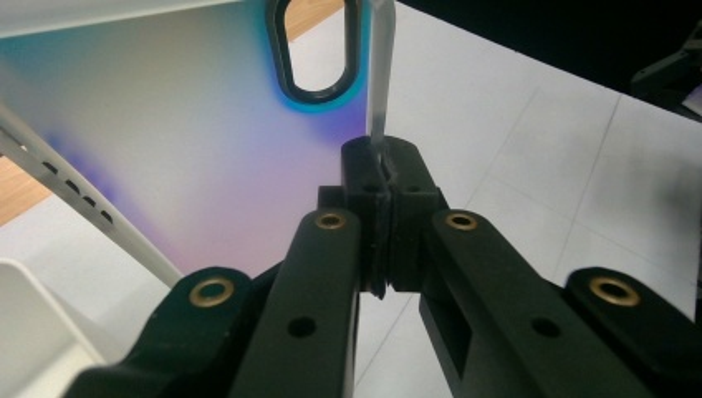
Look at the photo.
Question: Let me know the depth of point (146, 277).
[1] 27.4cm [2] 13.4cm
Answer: 1

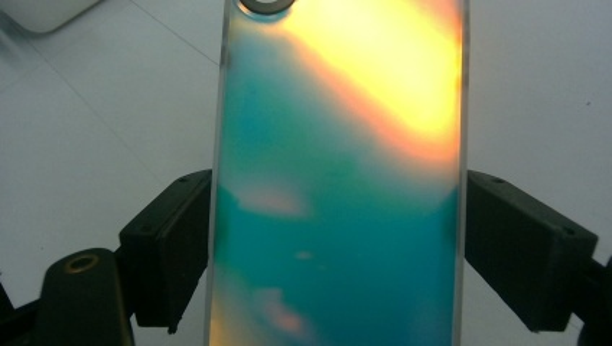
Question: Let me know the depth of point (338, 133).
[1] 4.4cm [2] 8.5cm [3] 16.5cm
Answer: 2

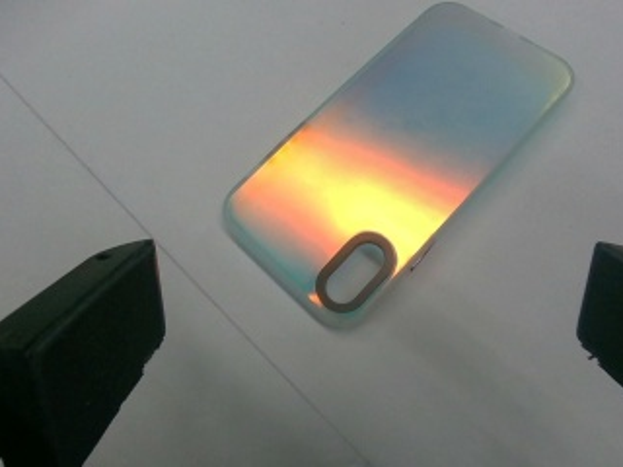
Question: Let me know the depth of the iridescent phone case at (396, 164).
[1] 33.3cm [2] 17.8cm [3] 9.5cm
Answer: 2

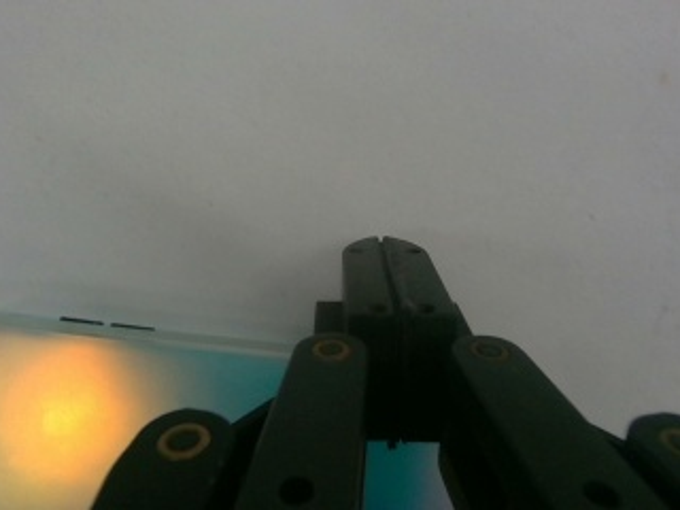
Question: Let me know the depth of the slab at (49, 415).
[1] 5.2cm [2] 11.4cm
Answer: 2

